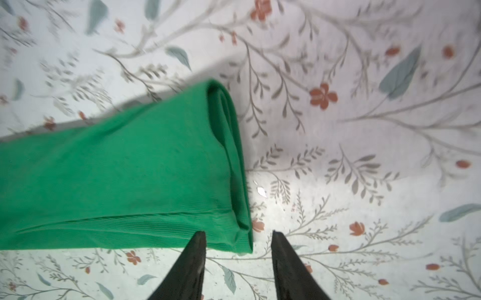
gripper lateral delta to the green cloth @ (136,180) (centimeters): left 10.2
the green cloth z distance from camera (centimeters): 16.9
